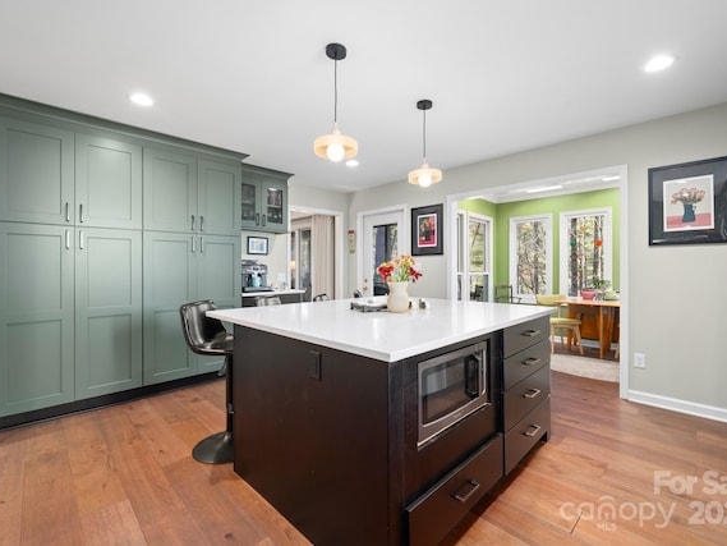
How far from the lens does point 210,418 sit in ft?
9.39

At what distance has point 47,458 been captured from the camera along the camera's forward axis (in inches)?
91.1

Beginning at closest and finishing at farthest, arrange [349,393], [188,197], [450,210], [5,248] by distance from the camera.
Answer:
[349,393]
[5,248]
[188,197]
[450,210]

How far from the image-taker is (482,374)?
1.72m

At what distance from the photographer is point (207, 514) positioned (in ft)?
5.72

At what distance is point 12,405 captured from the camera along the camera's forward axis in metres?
2.73

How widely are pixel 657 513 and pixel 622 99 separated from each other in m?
2.67

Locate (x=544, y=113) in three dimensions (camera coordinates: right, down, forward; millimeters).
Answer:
(1477, -1297, 2882)

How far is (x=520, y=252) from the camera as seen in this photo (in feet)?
20.6

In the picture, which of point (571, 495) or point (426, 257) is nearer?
point (571, 495)

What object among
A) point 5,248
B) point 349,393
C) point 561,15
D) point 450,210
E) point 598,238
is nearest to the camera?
point 349,393

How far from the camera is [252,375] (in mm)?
1917

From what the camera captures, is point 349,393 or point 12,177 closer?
point 349,393

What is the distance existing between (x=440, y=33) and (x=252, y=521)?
2624 mm

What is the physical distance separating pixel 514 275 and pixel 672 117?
3.66 m

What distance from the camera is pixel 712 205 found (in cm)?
270

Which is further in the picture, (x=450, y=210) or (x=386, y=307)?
(x=450, y=210)

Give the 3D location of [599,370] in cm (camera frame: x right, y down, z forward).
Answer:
(271, 111, 404)

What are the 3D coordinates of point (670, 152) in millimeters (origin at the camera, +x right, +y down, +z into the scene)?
(2537, -992, 2892)

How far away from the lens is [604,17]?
5.81ft

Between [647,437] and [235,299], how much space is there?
379 centimetres

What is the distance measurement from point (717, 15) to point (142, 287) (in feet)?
14.1

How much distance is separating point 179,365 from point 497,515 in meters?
3.06
